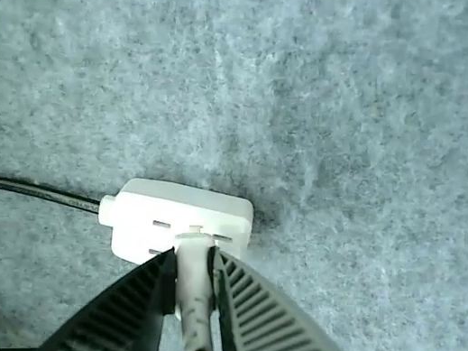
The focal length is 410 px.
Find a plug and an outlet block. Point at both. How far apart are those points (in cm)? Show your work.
Plug: pixel (196, 286), depth ≈ 12.5 cm
Outlet block: pixel (178, 217), depth ≈ 15.0 cm
Offset in the image plane ≈ 2.1 cm
Depth offset = 15.0 - 12.5 = 2.5 cm
Total distance = √(offset in the image plane² + depth offset²) = √(2.1² + 2.5²) = 3.3 cm
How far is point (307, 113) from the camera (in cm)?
14.2
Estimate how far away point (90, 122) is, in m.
0.160
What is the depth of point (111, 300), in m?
0.103
